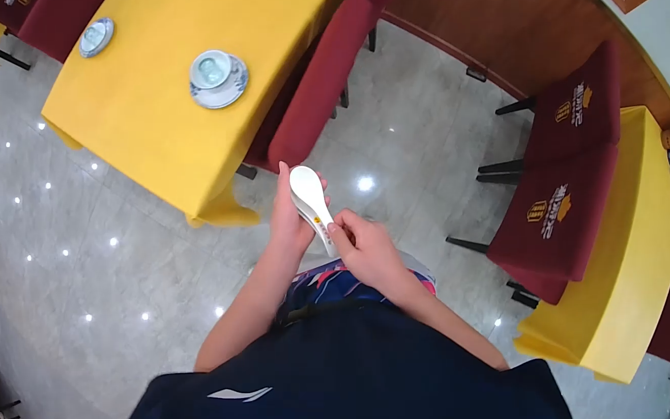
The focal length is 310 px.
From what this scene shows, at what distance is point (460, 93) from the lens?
154.9cm

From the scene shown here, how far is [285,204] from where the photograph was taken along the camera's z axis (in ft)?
1.492

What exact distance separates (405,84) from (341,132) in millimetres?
443

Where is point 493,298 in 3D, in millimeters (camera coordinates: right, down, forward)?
(923, 514, 1587)

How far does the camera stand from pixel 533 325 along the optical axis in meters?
1.181

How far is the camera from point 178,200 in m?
0.769

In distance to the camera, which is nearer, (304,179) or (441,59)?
(304,179)

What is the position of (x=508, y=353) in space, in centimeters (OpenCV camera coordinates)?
(111.7, 91.0, 161.2)

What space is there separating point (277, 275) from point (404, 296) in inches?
7.13

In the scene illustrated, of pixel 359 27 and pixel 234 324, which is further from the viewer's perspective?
pixel 359 27

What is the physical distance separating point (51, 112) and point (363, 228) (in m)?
1.156

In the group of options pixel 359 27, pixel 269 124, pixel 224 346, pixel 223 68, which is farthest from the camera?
pixel 269 124

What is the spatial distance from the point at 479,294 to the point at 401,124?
1.031 meters

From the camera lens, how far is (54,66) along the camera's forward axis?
4.426 ft

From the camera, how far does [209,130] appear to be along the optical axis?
767 mm

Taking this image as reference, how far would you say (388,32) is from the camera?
154.3 centimetres

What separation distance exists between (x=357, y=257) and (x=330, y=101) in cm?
33.1

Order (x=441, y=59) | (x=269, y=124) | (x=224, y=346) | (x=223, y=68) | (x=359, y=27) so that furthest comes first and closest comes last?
(x=441, y=59), (x=269, y=124), (x=223, y=68), (x=359, y=27), (x=224, y=346)

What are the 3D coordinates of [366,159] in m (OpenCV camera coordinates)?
(0.161, -0.253, 1.579)

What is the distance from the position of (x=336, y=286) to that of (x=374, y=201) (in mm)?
1108

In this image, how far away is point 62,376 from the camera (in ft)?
4.442

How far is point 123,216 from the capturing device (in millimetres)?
1448
